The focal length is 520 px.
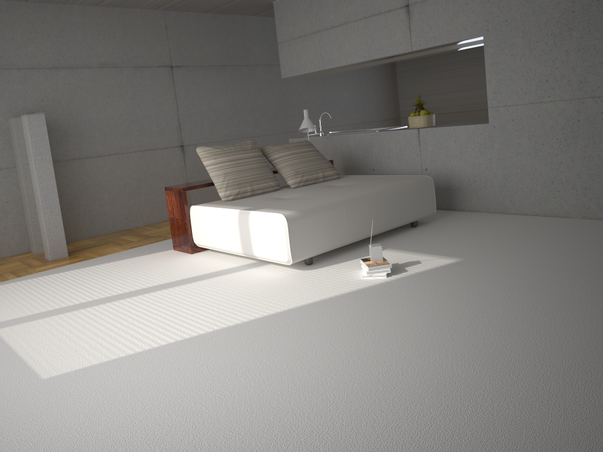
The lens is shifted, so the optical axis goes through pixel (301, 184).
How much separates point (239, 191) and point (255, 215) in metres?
0.95

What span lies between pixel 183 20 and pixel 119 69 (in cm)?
134

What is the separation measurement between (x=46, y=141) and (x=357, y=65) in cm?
417

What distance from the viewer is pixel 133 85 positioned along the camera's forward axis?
7550mm

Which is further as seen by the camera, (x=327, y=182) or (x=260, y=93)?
(x=260, y=93)

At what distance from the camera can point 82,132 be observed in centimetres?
709

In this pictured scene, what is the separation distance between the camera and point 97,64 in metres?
7.20

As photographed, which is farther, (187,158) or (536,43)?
(187,158)

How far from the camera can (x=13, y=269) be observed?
5761 mm

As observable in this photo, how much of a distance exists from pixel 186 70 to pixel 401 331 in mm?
6211

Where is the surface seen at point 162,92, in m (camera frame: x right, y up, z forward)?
(-2.10, 1.39, 7.85)

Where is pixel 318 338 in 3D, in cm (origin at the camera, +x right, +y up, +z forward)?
(10, -90, 305)

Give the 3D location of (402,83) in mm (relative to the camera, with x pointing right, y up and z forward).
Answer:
(2229, 2220, 11491)

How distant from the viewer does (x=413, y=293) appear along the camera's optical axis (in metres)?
3.60

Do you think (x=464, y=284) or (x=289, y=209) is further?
(x=289, y=209)

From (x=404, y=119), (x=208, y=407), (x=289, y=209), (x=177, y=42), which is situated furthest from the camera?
(x=404, y=119)

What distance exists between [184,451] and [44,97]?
589 cm

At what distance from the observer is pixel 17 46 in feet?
21.5

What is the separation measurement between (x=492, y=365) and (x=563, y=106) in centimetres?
354

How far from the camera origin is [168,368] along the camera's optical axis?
9.44ft

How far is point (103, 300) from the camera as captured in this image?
167 inches

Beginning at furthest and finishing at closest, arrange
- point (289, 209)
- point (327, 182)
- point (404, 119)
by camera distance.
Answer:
1. point (404, 119)
2. point (327, 182)
3. point (289, 209)

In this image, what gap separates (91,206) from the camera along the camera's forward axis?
7.18 meters
